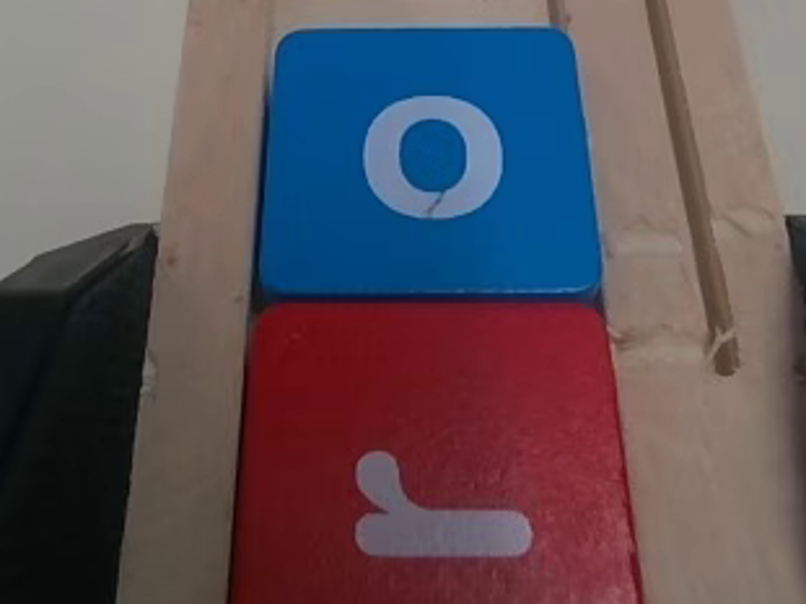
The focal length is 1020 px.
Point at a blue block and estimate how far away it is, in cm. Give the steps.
Position in the image: (426, 146)
Edge pixels: (265, 163), (589, 163)
Apparent size = 589 - 265 = 324 px
Physical size ≈ 3.0 cm
Depth = focal length × physical size / apparent size = 1020 × 3.0 / 324 = 9.4 cm
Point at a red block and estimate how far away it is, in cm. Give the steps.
Position in the image: (431, 522)
Edge pixels: (237, 501), (628, 501)
Apparent size = 628 - 237 = 391 px
Physical size ≈ 3.0 cm
Depth = focal length × physical size / apparent size = 1020 × 3.0 / 391 = 7.8 cm
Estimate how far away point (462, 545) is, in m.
0.076
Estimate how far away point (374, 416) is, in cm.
8.2
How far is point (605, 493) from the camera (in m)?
0.079
